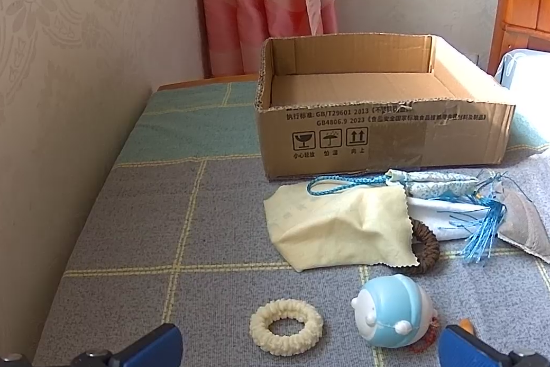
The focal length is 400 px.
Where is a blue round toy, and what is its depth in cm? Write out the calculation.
Pixel: (390, 310)
Opposite edges: (355, 320), (431, 302)
Size in the image = sqrt((431 - 355)^2 + (320 - 302)^2) = 78 px
Actual size ≈ 4.7 cm
Depth = focal length * actual size / size in the image = 400 * 4.7 / 78 = 24.1 cm
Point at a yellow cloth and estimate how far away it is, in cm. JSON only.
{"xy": [342, 225], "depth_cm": 28.9}
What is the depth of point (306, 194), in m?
0.342
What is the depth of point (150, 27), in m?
0.536
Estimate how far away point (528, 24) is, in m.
1.011
